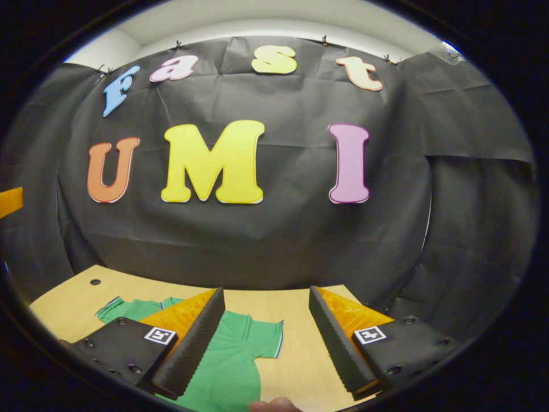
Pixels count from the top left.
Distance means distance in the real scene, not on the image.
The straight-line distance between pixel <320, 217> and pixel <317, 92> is 57.2 centimeters.
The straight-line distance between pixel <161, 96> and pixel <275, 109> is 49.7 centimeters.
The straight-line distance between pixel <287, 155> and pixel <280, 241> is 31.9 centimeters.
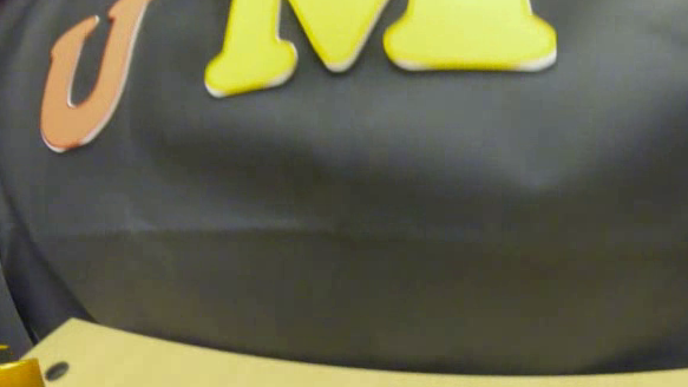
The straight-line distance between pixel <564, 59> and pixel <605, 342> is 33.3 centimeters.
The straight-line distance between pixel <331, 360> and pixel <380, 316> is 10.5 centimeters.
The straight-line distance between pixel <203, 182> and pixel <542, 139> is 34.9 centimeters.
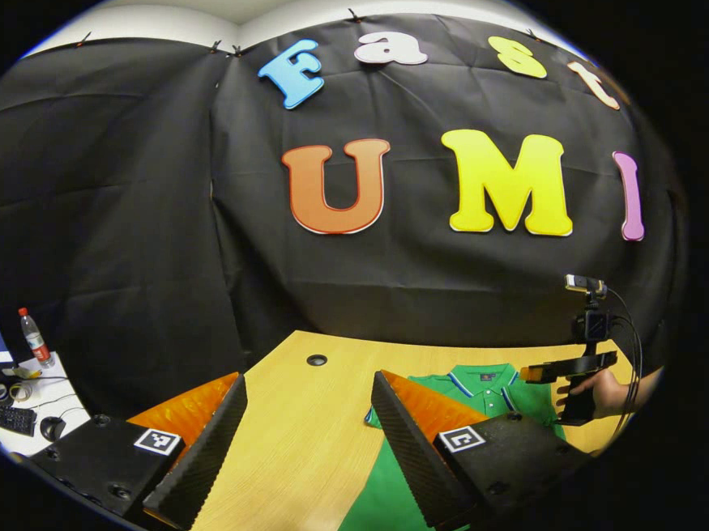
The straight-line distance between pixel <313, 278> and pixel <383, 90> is 66.4 centimeters.
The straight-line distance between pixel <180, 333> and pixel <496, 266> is 91.7 centimeters.
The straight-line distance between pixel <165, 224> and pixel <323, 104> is 62.2 centimeters.
